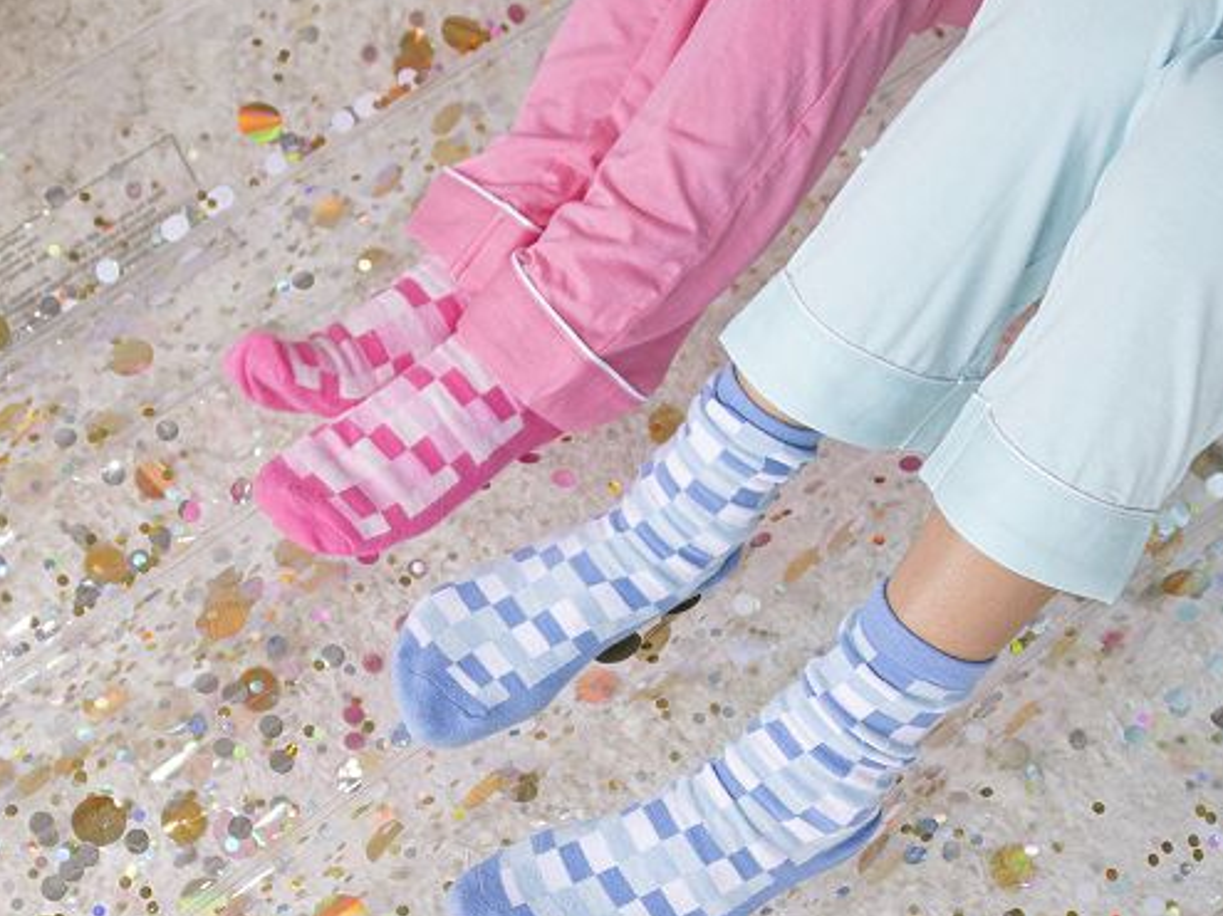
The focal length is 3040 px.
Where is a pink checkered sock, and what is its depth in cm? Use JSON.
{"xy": [399, 456], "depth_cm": 175.3}
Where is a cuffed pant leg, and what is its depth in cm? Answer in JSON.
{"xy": [1011, 157], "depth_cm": 150.3}
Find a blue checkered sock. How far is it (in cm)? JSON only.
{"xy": [716, 823], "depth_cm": 168.2}
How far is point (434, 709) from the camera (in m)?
1.766
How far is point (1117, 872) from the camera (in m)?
1.768
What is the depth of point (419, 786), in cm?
181.0
